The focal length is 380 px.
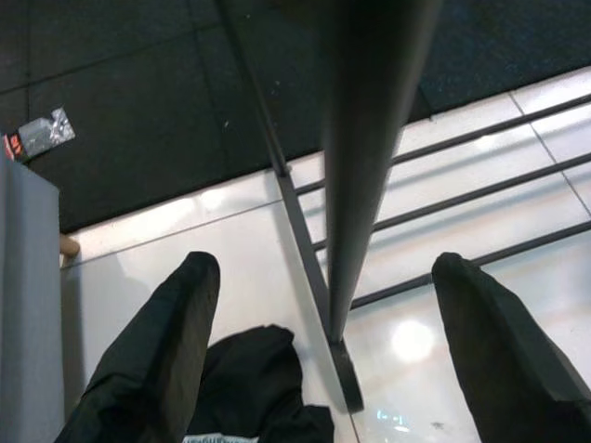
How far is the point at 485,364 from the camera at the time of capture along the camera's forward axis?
7.7 cm

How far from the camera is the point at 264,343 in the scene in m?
0.582

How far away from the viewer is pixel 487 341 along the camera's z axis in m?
0.076

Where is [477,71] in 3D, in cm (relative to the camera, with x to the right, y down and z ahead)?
(37.3, -30.7, 76.1)

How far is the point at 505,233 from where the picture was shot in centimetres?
64.2

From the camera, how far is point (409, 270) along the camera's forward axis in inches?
25.11

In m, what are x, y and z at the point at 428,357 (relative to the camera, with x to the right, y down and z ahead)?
(0.209, 0.212, 0.582)

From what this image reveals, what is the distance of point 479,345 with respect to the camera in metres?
0.079

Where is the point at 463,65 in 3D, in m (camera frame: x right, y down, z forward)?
(0.348, -0.323, 0.770)

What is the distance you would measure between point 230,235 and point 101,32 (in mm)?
634

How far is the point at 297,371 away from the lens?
22.27 inches

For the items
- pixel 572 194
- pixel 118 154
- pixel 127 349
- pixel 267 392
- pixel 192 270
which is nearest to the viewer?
pixel 127 349

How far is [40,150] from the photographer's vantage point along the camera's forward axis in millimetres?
804

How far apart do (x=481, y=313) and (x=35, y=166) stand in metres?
0.934

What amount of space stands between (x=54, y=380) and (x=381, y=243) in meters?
0.516

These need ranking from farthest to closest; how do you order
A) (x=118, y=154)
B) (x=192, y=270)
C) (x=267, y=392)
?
(x=118, y=154), (x=267, y=392), (x=192, y=270)

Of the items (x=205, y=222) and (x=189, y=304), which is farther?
(x=205, y=222)

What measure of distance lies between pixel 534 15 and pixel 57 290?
1.027 meters

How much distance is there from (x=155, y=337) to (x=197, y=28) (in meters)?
0.967

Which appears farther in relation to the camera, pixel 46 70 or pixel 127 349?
pixel 46 70

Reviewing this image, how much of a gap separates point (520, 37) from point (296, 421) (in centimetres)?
85.3

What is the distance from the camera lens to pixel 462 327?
0.088m
